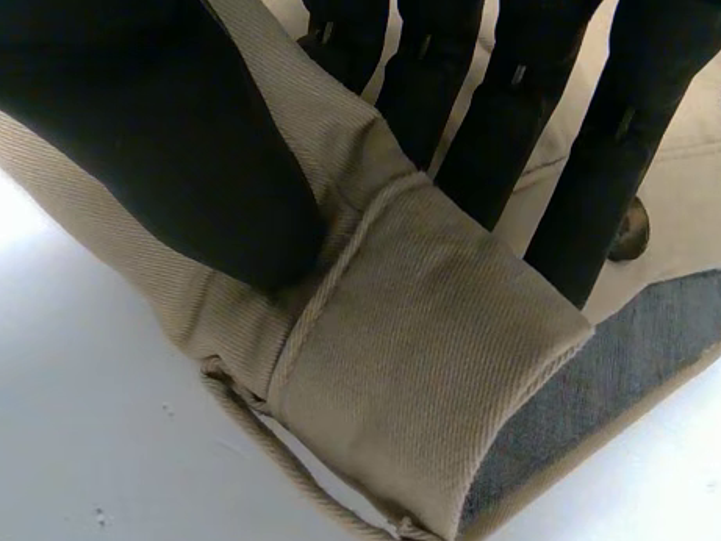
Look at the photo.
farther one between the point at 277,64 and the point at 690,394: the point at 690,394
farther from lens, the point at 676,518 or the point at 315,102: the point at 676,518
camera-nearest of the point at 468,183 and the point at 139,405: the point at 139,405
